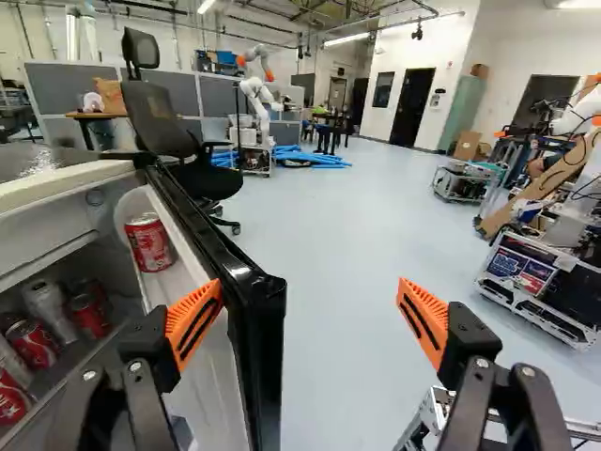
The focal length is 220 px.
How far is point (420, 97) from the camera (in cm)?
645.7
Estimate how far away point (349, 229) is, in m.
2.003
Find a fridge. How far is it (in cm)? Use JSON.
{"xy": [68, 188], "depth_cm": 33.5}
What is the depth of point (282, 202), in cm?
241.4
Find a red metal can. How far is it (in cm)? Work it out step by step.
Location: (88, 317)
Opposite edges: (78, 295), (99, 337)
Size in the image = √((99 - 78)² + (337 - 295)²) = 47 px
Real size ≈ 10.9 cm
Depth = focal length · real size / size in the image = 220 · 10.9 / 47 = 51.0 cm
